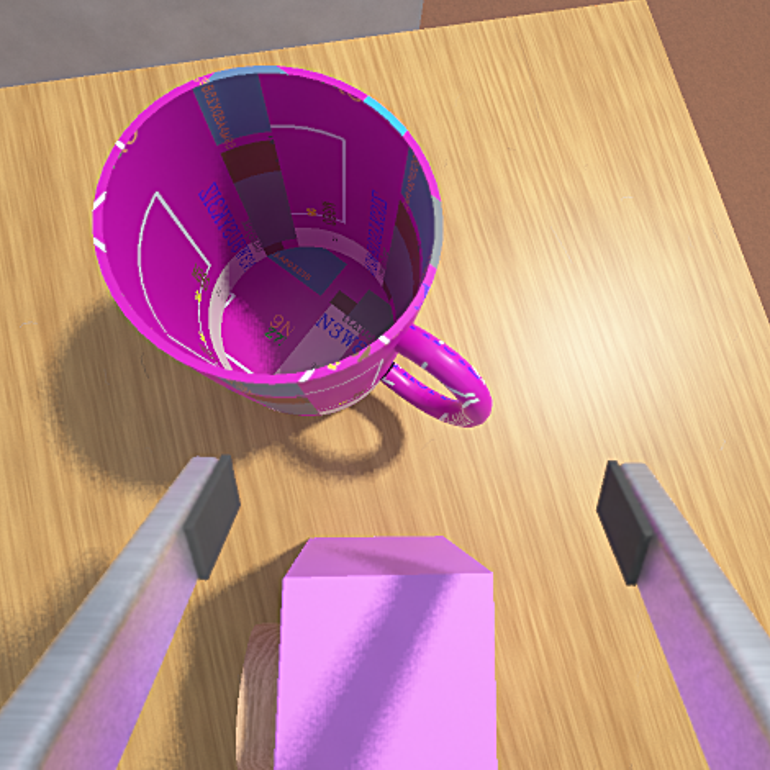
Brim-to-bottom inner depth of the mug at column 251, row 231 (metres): 0.107
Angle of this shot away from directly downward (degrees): 10
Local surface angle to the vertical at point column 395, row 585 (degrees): 90
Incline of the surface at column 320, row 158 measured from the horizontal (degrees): 89
